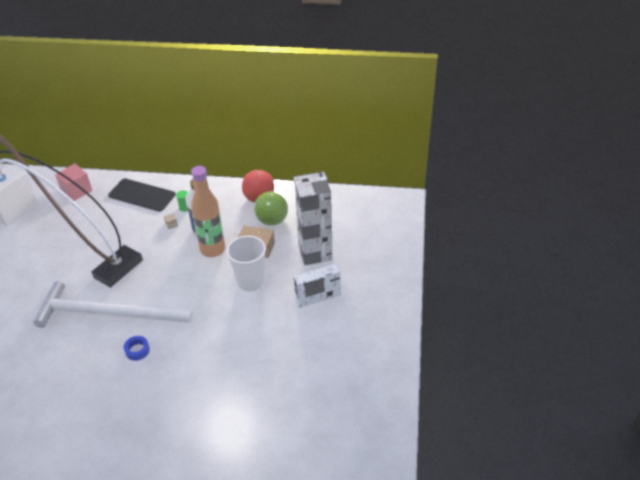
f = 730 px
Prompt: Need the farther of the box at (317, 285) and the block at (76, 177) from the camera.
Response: block

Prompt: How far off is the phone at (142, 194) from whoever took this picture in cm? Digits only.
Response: 182

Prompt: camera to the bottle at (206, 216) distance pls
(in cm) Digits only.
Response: 158

